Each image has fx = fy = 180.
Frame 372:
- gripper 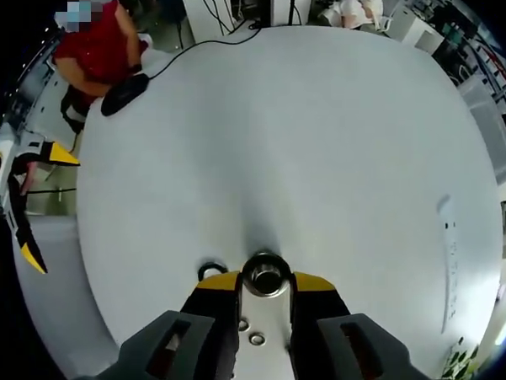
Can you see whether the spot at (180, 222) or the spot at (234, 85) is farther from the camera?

spot at (234, 85)

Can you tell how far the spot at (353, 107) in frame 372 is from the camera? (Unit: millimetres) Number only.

203

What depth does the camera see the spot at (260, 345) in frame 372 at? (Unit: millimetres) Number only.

146

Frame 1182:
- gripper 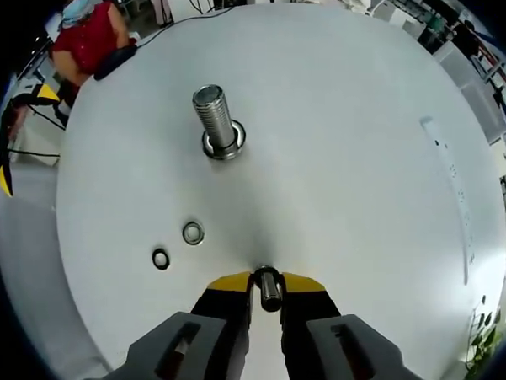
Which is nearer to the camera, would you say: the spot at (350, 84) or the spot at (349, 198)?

spot at (349, 198)

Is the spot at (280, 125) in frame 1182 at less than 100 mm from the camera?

no

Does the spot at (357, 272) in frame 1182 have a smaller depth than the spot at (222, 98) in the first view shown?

yes

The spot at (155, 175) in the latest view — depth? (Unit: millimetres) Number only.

152

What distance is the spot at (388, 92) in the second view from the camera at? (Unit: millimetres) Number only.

173

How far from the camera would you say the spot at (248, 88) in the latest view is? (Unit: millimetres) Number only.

172

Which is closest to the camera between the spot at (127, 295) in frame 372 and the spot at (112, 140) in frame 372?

spot at (127, 295) in frame 372

